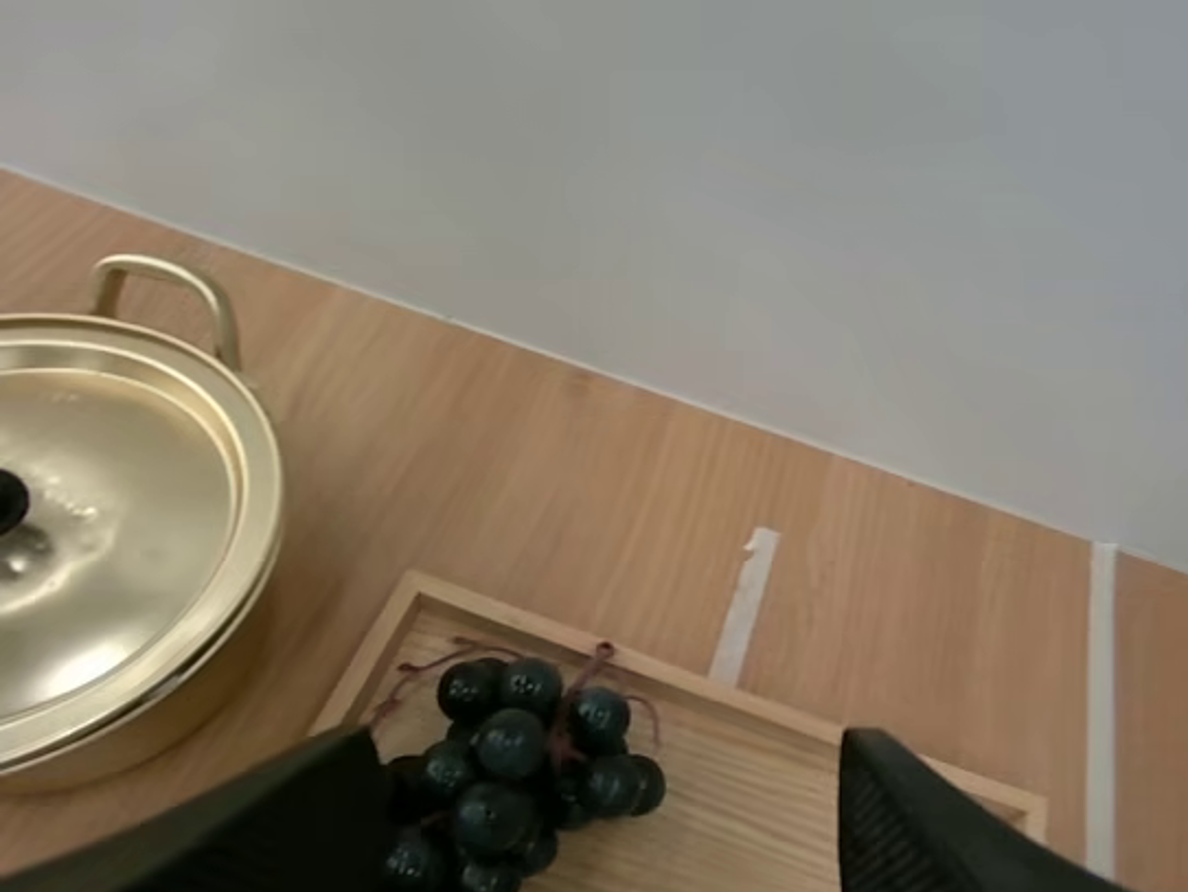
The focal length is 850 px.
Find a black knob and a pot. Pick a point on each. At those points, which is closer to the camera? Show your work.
Black knob: pixel (12, 492), depth ≈ 25.7 cm
Pot: pixel (139, 448), depth ≈ 28.3 cm
Depths: 25.7 < 28.3
Closer: black knob
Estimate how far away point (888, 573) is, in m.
0.394
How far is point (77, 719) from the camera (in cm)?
22.9
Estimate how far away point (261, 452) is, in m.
0.286
